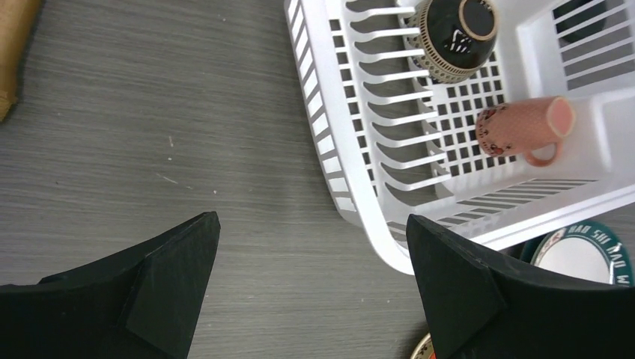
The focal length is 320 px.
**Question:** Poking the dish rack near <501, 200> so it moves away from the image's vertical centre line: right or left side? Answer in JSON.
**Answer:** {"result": "left"}

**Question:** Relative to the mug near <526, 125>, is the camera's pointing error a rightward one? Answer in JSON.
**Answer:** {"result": "no"}

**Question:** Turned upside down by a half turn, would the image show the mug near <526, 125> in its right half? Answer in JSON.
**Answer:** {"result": "no"}

